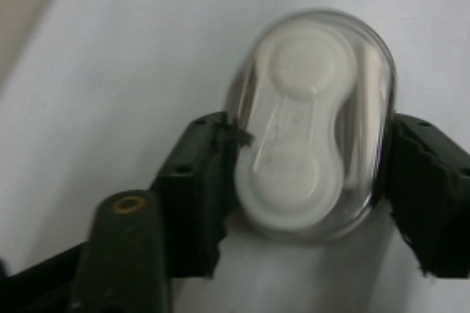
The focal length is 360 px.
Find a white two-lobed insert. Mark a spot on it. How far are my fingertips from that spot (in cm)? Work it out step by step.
Where the fingertips would meet: pixel (307, 150), depth ≈ 11.2 cm
White two-lobed insert: pixel (289, 167), depth ≈ 8.3 cm
Ahead = object depth - fingertip depth = 8.3 - 11.2 = -2.9 cm
Right of the fingertips ≈ -0.7 cm
Down from the fingertips ≈ 0.2 cm
Straight-line distance = sqrt(ahead^2 + right^2 + down^2) = sqrt((-2.9)^2 + (-0.7)^2 + 0.2^2) = 3.0 cm
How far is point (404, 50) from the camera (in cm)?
11.4
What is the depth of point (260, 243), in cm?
10.1
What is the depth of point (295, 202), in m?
0.081
